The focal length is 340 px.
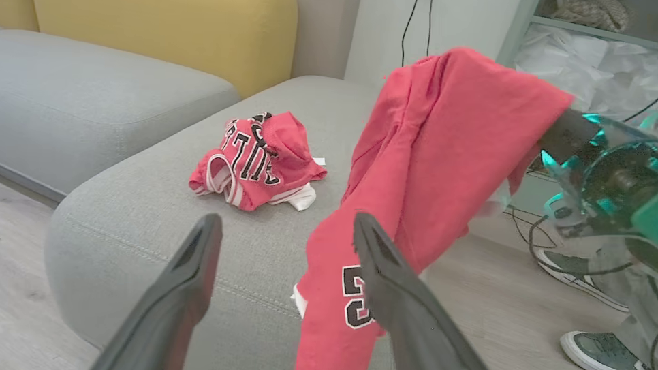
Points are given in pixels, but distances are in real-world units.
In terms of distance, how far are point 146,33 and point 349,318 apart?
139.1 centimetres

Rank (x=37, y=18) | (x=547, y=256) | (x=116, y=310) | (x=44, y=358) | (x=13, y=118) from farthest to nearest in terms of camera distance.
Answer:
(x=37, y=18) → (x=547, y=256) → (x=13, y=118) → (x=44, y=358) → (x=116, y=310)

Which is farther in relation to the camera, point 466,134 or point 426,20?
point 426,20

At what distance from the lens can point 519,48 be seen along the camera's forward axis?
1.20 meters

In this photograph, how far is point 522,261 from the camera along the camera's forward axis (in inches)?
44.57

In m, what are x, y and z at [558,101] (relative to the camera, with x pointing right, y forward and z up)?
(0.107, 0.165, 0.039)

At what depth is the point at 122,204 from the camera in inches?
17.81

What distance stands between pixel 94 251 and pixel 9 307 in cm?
44.0

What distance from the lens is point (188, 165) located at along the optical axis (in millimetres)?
537

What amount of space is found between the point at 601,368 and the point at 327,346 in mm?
911

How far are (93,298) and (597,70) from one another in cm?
151.1

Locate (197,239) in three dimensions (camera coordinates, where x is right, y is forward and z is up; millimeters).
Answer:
(-36, 89, -15)

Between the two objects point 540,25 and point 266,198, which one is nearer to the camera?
point 266,198

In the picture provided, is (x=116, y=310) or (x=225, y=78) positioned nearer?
(x=116, y=310)

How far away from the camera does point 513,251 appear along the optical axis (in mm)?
1169

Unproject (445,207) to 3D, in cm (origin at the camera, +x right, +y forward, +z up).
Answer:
(6.2, 18.5, -1.2)

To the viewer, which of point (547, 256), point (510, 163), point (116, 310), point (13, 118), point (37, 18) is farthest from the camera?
point (37, 18)

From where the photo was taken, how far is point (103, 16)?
1.22 metres

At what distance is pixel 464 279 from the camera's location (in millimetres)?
999

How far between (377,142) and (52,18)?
1780 mm

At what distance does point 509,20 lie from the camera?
1294mm

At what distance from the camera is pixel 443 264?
3.391ft

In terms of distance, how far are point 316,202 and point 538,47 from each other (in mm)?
1101
